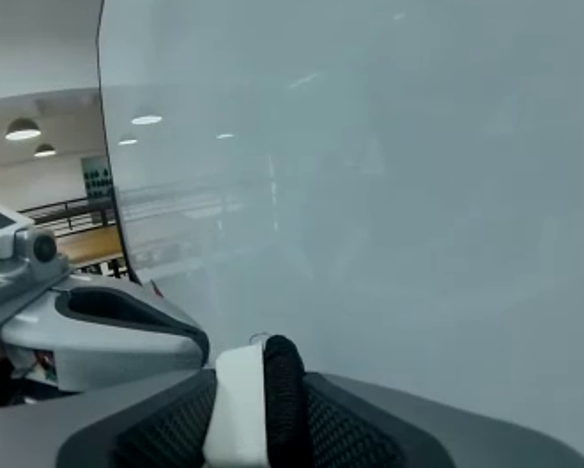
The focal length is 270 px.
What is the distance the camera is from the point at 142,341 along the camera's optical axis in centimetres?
10.9

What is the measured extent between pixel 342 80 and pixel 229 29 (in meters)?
0.10

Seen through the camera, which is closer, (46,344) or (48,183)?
(46,344)

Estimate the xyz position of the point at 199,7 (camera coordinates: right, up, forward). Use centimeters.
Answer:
(-6.4, 16.9, 15.7)

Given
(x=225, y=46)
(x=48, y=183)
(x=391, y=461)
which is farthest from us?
(x=48, y=183)

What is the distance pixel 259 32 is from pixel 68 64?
2937mm

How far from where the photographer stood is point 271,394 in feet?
0.33

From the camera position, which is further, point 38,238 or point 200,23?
point 200,23

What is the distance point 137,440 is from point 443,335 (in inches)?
4.31

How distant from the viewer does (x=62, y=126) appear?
120.19 inches

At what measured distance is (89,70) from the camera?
1849 millimetres

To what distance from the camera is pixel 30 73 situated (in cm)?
151.8

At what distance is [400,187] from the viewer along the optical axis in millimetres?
95

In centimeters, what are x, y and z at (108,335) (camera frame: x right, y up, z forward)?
(-8.4, -4.8, 10.3)

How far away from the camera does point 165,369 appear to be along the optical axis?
4.36 inches

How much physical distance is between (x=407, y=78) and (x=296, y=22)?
63mm

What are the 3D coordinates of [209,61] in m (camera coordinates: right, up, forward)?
(-0.056, 0.124, 0.166)

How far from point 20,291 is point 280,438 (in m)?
0.15

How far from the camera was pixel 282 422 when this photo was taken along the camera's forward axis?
0.09 meters

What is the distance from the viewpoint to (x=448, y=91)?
0.240ft

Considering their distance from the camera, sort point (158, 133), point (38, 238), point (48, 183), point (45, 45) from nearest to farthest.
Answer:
point (38, 238), point (158, 133), point (45, 45), point (48, 183)

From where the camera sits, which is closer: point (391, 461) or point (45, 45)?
point (391, 461)

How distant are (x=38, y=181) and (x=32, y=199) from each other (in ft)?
0.99
